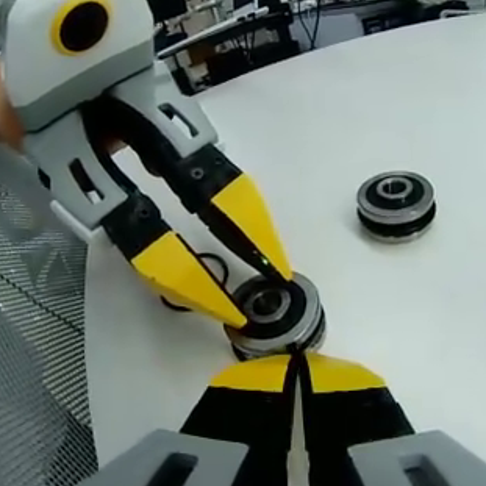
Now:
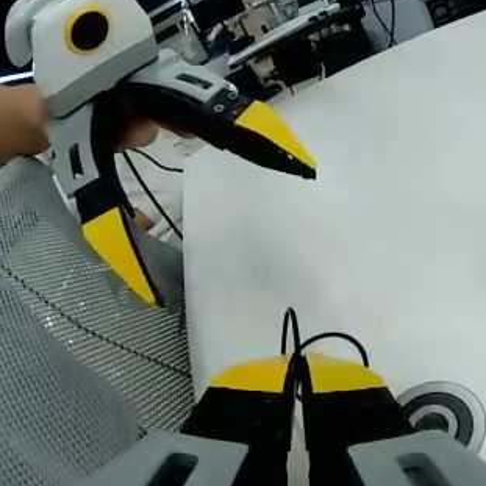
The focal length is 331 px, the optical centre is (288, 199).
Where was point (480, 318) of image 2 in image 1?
[331, 238]
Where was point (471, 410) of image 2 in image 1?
[306, 292]
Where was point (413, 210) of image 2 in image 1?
[289, 166]
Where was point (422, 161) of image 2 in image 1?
[307, 133]
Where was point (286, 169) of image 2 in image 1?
moved
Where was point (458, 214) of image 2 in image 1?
[327, 168]
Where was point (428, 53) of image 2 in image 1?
[342, 57]
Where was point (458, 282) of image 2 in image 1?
[316, 213]
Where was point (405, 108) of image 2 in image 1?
[305, 97]
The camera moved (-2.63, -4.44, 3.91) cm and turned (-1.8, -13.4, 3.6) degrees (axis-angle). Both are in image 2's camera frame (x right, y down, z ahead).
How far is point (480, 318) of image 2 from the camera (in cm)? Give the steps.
Match in image 1: (331, 238)
Lens distortion: too large to triangulate
Depth by eye: about 13.4 cm
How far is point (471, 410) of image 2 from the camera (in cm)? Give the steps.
Match in image 1: (306, 292)
Lens distortion: too large to triangulate
Depth by eye: about 8.9 cm
